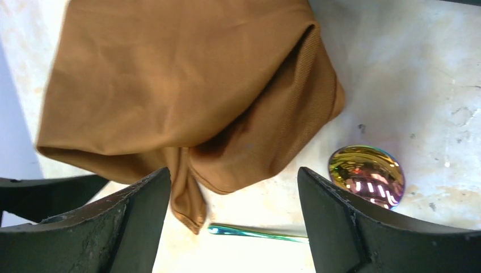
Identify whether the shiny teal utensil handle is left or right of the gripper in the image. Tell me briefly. Looks like left.
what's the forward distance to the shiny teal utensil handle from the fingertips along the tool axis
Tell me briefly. Around 1.0 cm forward.
